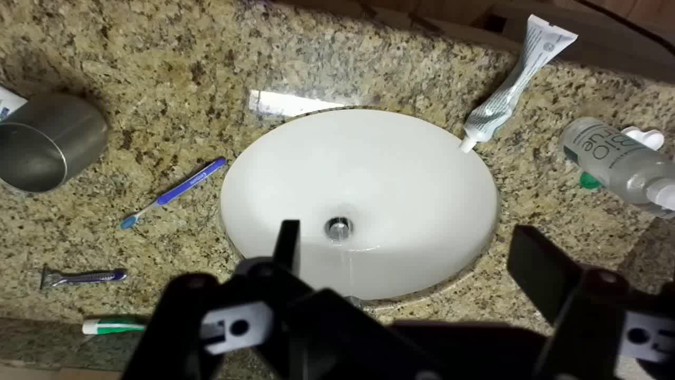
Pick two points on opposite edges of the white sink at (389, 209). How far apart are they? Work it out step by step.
True size ≈ 40.2 cm
Endpoints: (234, 160), (489, 242)
Apparent size = √((489 - 234)² + (242 - 160)²) = 268 px
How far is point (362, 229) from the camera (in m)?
0.583
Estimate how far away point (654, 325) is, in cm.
10.9
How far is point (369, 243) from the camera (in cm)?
59.8
